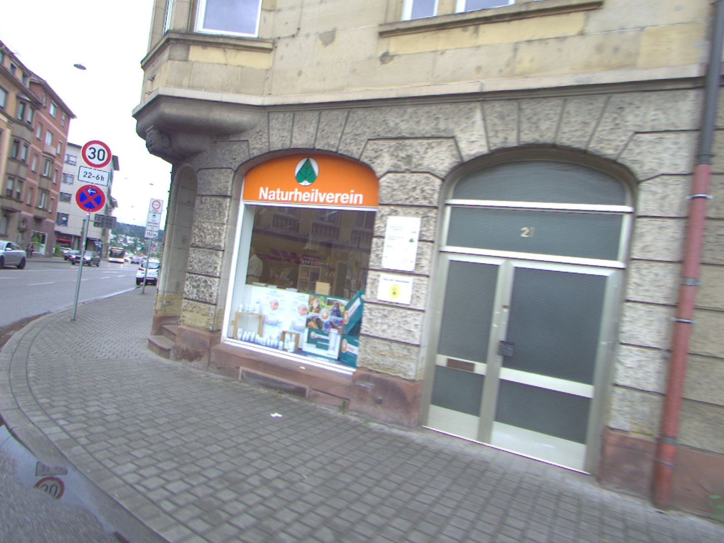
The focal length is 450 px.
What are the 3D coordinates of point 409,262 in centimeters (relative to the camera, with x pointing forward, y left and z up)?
(521, -55, 9)

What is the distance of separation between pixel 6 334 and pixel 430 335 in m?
7.22

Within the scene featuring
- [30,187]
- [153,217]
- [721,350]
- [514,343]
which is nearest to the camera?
[721,350]

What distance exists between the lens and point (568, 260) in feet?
15.9

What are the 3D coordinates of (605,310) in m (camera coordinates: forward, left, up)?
(4.52, -2.40, -0.37)

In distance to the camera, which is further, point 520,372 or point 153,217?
point 153,217

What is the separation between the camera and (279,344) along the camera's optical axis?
657cm

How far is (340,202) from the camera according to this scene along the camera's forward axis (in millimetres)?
5950

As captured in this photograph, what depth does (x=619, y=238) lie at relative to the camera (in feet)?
15.2

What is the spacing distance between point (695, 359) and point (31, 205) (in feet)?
179

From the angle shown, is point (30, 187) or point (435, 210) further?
point (30, 187)

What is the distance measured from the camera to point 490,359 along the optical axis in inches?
198

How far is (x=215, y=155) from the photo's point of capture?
21.7 ft

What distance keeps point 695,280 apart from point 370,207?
3400mm

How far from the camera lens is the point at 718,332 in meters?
3.98

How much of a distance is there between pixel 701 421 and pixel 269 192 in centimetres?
550

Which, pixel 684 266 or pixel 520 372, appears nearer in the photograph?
pixel 684 266

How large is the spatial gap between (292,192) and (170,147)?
7.41 feet

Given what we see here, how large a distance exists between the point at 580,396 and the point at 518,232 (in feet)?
5.80

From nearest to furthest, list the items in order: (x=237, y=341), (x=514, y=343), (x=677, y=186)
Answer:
(x=677, y=186), (x=514, y=343), (x=237, y=341)

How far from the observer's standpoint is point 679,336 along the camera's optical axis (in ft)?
13.1

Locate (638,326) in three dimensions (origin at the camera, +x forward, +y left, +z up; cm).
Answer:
(424, -255, -49)

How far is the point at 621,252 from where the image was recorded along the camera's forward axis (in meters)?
4.51
